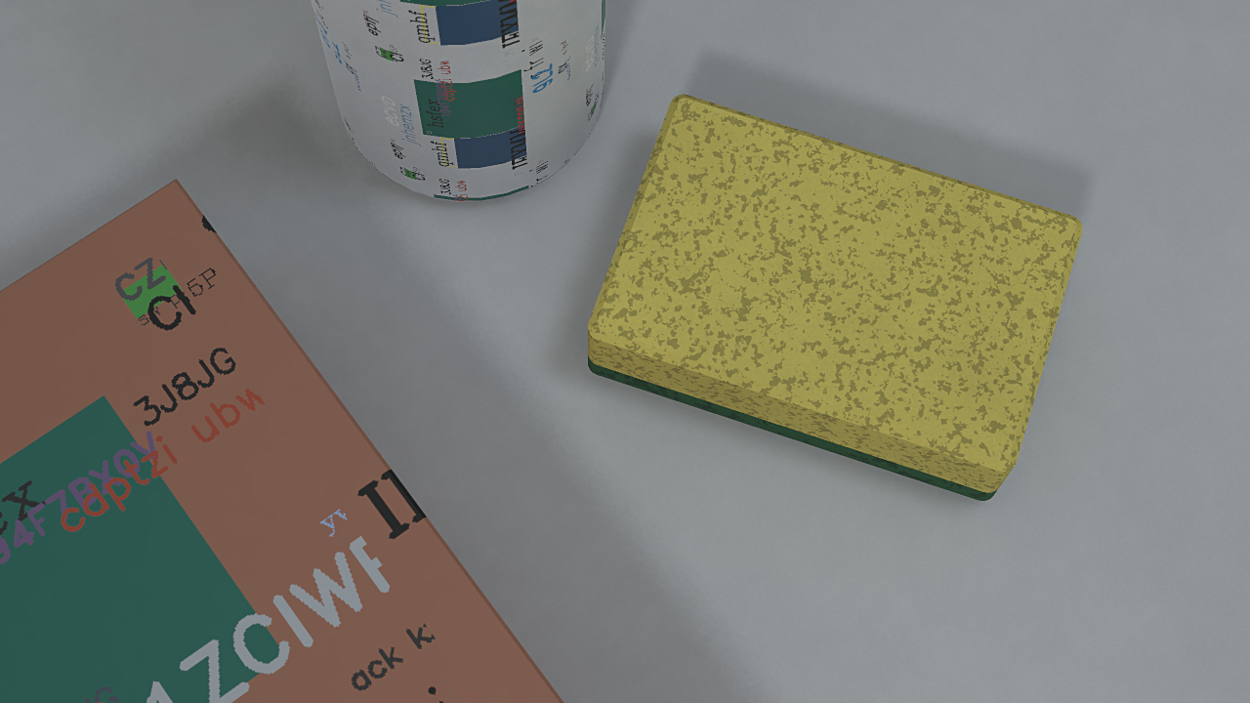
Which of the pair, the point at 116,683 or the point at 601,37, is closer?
the point at 116,683

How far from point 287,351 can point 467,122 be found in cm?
6.8

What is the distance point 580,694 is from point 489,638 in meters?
0.06

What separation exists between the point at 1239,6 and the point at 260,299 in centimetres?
26.2

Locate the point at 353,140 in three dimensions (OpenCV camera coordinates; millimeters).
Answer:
(-66, -51, 484)

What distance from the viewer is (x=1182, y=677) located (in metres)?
0.45

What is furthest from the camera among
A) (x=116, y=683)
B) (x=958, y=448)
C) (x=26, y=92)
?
(x=26, y=92)

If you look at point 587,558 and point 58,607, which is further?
point 587,558

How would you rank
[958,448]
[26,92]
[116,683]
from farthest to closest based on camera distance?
[26,92], [958,448], [116,683]

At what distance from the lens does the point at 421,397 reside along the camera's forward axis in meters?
0.47

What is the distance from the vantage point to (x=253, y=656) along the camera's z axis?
0.39 meters

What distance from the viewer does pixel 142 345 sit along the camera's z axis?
16.27 inches

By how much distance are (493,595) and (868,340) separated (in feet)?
0.34

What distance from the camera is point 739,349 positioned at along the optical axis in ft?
1.46

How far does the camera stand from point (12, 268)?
1.568 ft

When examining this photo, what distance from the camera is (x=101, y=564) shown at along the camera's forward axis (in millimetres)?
397

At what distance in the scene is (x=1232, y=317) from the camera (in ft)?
1.57

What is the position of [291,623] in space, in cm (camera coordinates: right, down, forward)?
(-6.6, 5.4, 39.4)

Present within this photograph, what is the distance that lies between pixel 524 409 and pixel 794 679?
88 mm

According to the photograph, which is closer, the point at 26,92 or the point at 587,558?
the point at 587,558

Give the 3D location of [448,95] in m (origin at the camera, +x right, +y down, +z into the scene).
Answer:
(-0.038, -0.055, 0.428)

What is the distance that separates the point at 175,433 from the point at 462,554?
0.08m

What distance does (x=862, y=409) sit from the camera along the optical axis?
1.447ft
